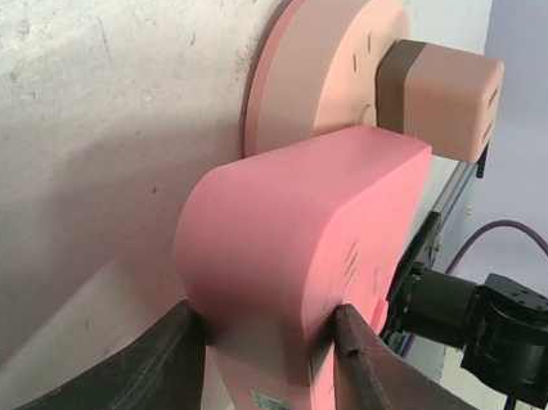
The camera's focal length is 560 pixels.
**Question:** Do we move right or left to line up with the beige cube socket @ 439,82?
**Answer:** Easy: right.

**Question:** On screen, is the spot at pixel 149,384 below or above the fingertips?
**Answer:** The spot at pixel 149,384 appears below the fingertips in the camera image.

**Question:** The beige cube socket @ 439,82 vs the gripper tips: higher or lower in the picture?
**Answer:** In the picture, the beige cube socket @ 439,82 appears higher than the gripper tips.

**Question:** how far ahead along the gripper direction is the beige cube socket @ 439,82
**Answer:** Roughly 4.1 in.

